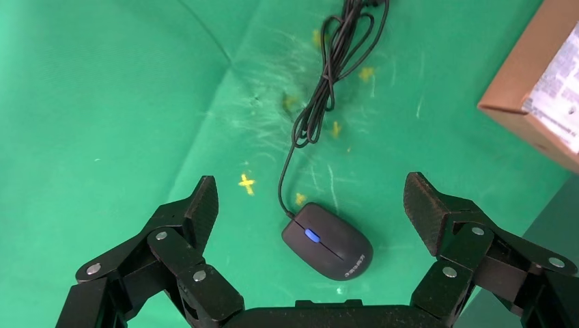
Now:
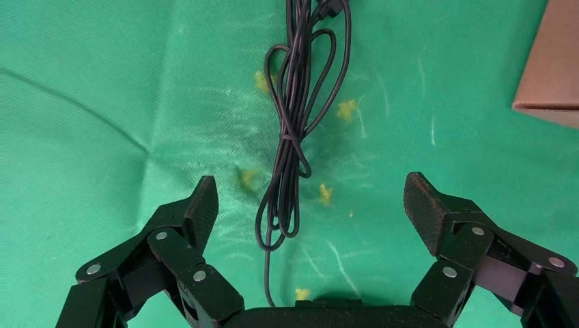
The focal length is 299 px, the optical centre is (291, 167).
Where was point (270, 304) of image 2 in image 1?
[278, 196]
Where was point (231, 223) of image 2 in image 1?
[269, 130]
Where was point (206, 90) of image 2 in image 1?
[280, 32]
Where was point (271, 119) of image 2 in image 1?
[315, 65]
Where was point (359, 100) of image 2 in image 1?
[376, 69]
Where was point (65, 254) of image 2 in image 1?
[157, 118]
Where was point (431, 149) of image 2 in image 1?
[414, 119]
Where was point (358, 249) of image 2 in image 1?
[347, 176]
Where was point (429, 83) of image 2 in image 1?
[425, 72]
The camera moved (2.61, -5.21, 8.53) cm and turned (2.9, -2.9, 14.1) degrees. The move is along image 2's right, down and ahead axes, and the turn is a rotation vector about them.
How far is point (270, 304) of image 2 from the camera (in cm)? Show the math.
Match in image 1: (278, 196)
Lens distortion: small
Corrected for the turn = (278, 196) rotated by (-2.9, 2.9, -14.1) degrees = (302, 212)
Disparity in y = 212 − 304 = -92 px
Pixels from centre = 212 − 167 = 45 px
Depth = (focal length × move down − pixels from centre × move ahead) / disparity = (299 × (-5.21) − 45 × 8.53) / (-92) = (-1557.79 − 383.85) / (-92) = -1941.64 / (-92) = 21.1 cm
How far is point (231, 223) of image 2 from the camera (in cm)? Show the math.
Match in image 1: (269, 130)
Lens distortion: small
Corrected for the turn = (269, 130) rotated by (-2.9, 2.9, -14.1) degrees = (278, 150)
Disparity in y = 150 − 223 = -73 px
Pixels from centre = 150 − 167 = -17 px
Depth = (focal length × move down − pixels from centre × move ahead) / disparity = (299 × (-5.21) − (-17) × 8.53) / (-73) = (-1557.79 − (-145.01)) / (-73) = -1412.78 / (-73) = 19.4 cm
